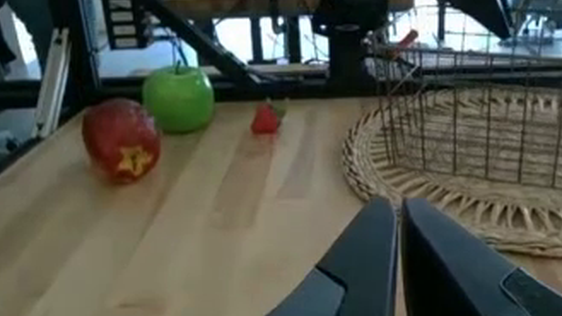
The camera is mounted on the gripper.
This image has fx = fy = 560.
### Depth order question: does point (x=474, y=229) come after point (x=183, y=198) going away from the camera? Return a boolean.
false

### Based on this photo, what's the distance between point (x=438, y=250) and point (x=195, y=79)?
The estimated distance from point (x=195, y=79) to point (x=438, y=250) is 23.2 inches.

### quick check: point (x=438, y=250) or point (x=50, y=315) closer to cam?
Point (x=438, y=250) and point (x=50, y=315) differ in depth, and the closer of them is point (x=438, y=250).

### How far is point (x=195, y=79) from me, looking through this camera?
Relative to the camera, point (x=195, y=79) sits at a depth of 25.5 inches.

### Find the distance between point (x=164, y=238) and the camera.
The camera's distance to point (x=164, y=238) comes out to 17.8 inches.

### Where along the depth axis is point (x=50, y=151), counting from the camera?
Point (x=50, y=151) has a depth from the camera of 25.4 inches.

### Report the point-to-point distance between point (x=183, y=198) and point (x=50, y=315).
Point (x=183, y=198) and point (x=50, y=315) are 6.2 inches apart.

